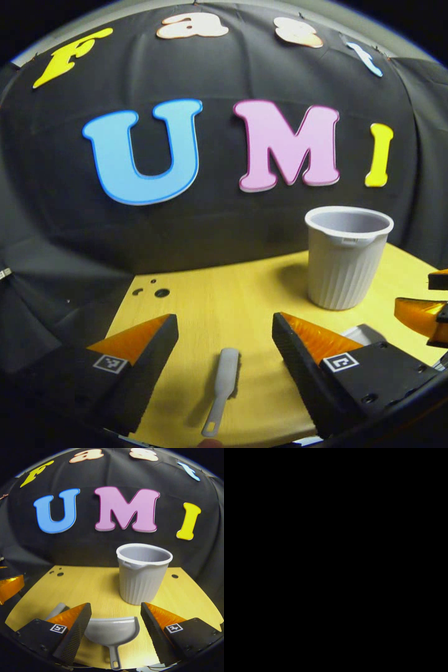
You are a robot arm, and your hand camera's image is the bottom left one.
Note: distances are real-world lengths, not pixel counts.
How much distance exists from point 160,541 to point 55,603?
0.697m

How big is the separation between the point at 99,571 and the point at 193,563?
0.745m

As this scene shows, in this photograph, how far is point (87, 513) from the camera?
0.466 meters

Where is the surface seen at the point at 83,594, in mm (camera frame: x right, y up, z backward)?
(-153, -207, -487)

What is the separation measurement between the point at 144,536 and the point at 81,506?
398 millimetres

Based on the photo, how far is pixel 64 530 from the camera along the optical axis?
0.520m

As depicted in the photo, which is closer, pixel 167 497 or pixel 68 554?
pixel 167 497

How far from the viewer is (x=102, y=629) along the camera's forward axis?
0.286m

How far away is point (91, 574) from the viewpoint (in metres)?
0.670

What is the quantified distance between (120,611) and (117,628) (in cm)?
9.6

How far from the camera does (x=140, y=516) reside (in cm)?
45.9

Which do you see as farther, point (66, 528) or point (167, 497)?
point (66, 528)

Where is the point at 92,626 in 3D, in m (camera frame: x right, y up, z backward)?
(-0.078, -0.286, -0.298)

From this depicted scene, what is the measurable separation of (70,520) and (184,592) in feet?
2.610

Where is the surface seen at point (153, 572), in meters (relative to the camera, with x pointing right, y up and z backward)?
(0.129, -0.045, -0.289)

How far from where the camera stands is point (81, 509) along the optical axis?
45.0cm

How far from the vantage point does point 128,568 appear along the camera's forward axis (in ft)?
1.009

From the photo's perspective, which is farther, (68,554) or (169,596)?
(68,554)

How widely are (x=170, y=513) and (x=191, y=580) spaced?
51.7 cm

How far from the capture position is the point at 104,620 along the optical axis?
12.71 inches

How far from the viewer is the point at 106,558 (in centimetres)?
63.4
